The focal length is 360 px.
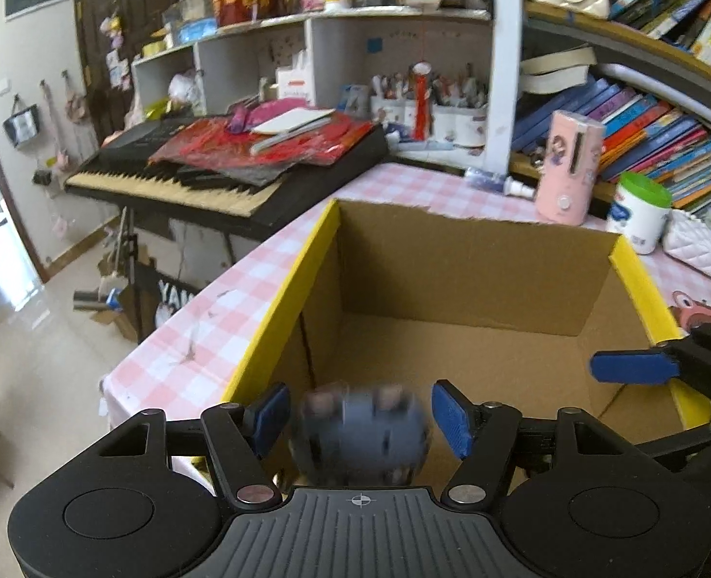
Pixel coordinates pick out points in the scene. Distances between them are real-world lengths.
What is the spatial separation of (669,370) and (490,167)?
516mm

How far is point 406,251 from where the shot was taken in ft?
0.946

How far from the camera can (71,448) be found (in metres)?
0.919

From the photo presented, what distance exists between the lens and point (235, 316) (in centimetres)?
34.8

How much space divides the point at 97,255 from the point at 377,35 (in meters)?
2.114

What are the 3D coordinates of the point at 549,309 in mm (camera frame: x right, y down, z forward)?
(174, 17, 291)

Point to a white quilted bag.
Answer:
(695, 243)

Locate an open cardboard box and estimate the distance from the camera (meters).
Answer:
[478, 258], 0.277 meters

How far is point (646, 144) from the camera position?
17.75 inches

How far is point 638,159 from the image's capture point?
0.475 m

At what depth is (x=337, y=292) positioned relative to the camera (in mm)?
306

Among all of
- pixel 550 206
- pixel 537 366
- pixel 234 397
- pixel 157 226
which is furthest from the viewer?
pixel 157 226

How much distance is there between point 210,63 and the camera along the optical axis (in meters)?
0.834

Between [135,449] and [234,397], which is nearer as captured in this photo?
[135,449]

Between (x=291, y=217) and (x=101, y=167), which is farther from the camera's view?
(x=101, y=167)

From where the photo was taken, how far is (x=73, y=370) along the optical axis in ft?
3.970

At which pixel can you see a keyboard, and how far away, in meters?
(207, 180), 0.558 meters

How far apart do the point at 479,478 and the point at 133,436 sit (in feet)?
0.277

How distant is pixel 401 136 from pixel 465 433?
0.741 m

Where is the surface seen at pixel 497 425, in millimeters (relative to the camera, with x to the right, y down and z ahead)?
(37, 36, 84)
